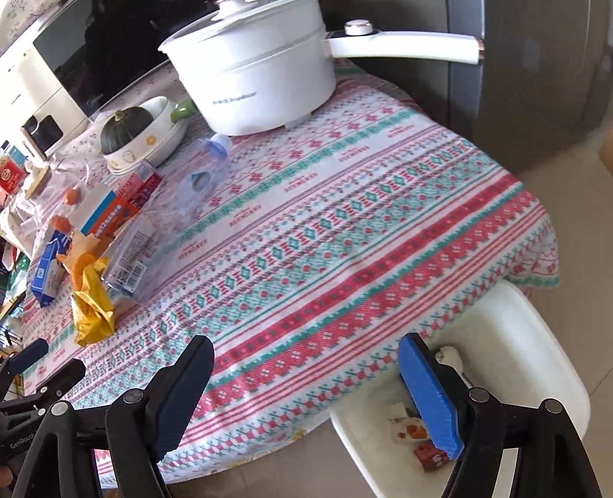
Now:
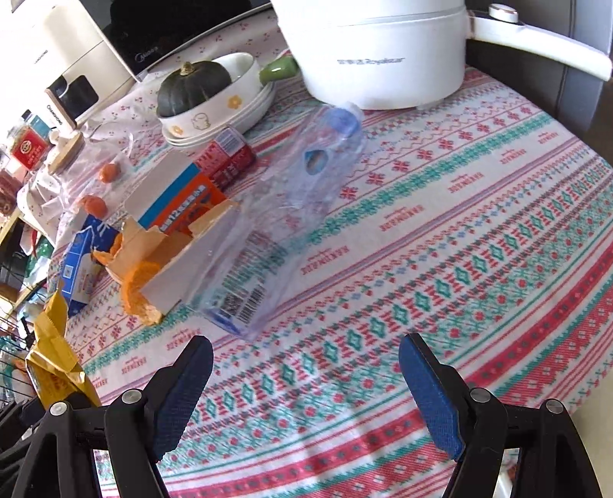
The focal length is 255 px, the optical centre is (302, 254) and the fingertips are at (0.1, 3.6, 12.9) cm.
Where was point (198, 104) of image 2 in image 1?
[126, 143]
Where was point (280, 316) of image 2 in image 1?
[162, 289]
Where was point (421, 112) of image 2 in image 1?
[287, 130]
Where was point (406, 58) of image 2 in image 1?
[259, 91]
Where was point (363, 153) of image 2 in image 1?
[232, 171]
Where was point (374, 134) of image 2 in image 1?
[245, 154]
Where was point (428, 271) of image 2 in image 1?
[253, 251]
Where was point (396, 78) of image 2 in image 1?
[256, 108]
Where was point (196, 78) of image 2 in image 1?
[124, 123]
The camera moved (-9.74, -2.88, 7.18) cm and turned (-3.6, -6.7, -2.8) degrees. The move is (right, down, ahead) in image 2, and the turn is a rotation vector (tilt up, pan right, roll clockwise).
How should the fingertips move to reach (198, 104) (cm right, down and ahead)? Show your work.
Match in image 1: (126, 143)
Lens distortion: too large to triangulate
Depth ~ 21.7 cm
Right of the camera ~ -10.9 cm
Down from the camera ~ -15.8 cm
Offset = (right, down, depth) - fingertips = (-10.9, -15.8, 21.7) - (0.1, 3.6, 12.9) = (-11.0, -19.4, 8.8) cm
If I closed now, would that point be between the fingertips? no
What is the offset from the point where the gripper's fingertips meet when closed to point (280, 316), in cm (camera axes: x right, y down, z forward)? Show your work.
Match in image 1: (162, 289)
Lens distortion: too large to triangulate
Depth ~ 16.8 cm
Right of the camera = (x - centre x) * depth / focal length = (280 - 302) * 16.8 / 255 = -1.4 cm
Down from the camera = (y - centre y) * depth / focal length = (316 - 254) * 16.8 / 255 = 4.1 cm
Offset = (right, down, depth) - fingertips = (-1.4, 4.1, 16.8) - (0.1, 3.6, 12.9) = (-1.5, 0.5, 3.9) cm
If I closed now, would that point be between the fingertips? no
